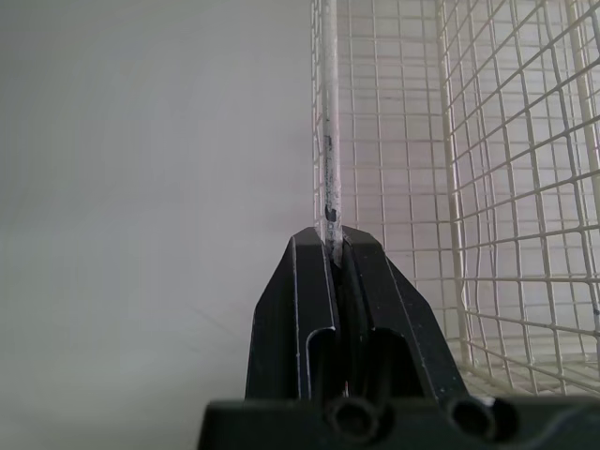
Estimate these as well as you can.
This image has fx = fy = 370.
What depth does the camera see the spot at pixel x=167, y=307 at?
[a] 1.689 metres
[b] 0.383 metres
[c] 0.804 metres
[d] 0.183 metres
[d]

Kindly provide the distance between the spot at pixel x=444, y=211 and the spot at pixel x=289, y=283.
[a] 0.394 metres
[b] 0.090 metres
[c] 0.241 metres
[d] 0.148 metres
[d]

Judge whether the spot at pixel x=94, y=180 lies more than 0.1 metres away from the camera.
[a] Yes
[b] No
[a]

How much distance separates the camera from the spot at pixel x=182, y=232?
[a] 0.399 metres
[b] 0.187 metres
[b]

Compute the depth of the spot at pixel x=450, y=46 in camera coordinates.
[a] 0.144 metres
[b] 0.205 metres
[b]

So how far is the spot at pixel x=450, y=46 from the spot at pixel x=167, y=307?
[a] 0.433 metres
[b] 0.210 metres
[b]

